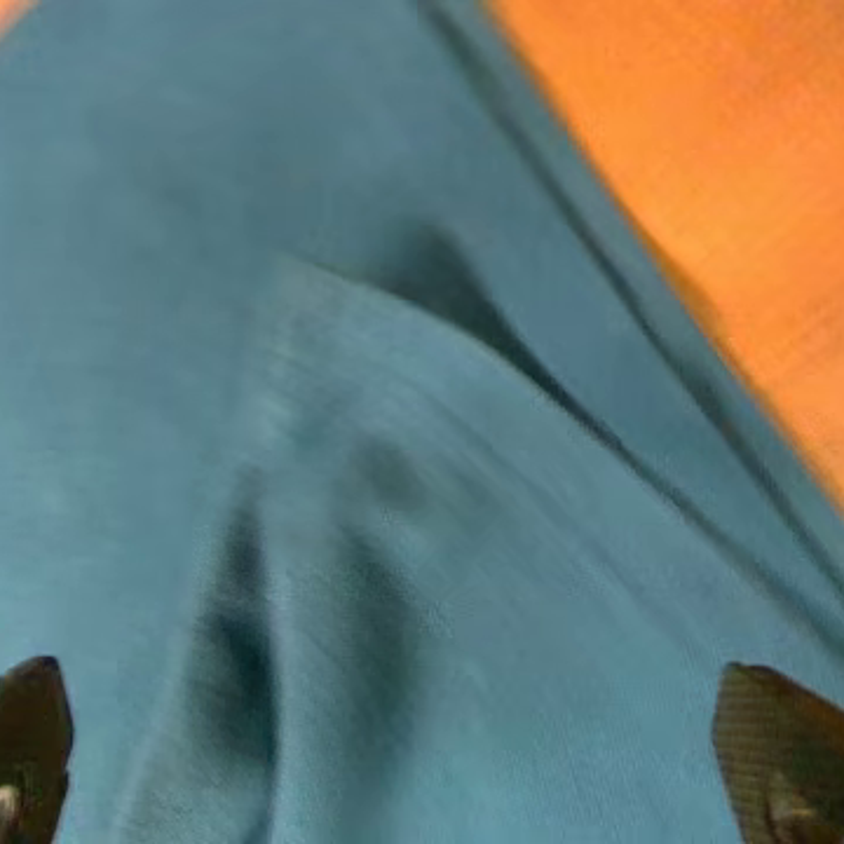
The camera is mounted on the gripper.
The forward offset of the blue fabric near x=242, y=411 from the gripper's fingertips along the tool axis is 10.7 cm.
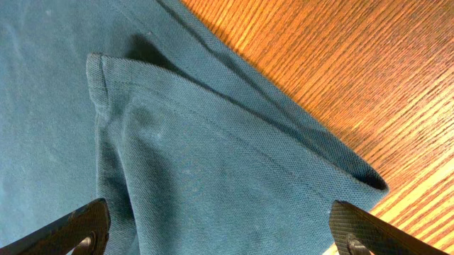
The forward offset of the blue fabric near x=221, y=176 from the gripper's fingertips along the tool axis is 5.5 cm.
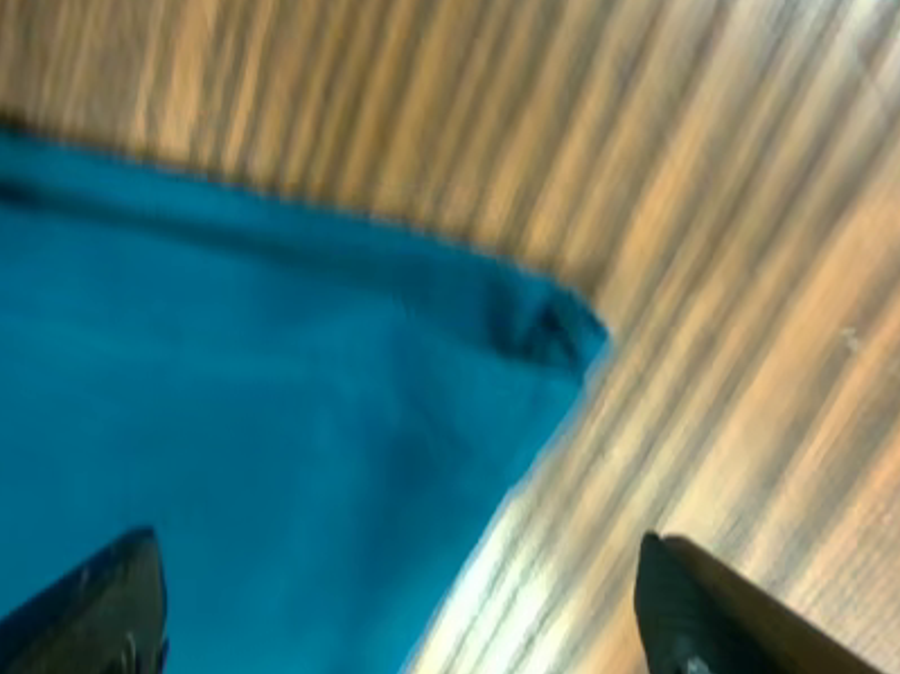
The forward offset of the blue knit fabric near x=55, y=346 from the gripper's fingertips along the tool axis is 3.7 cm.
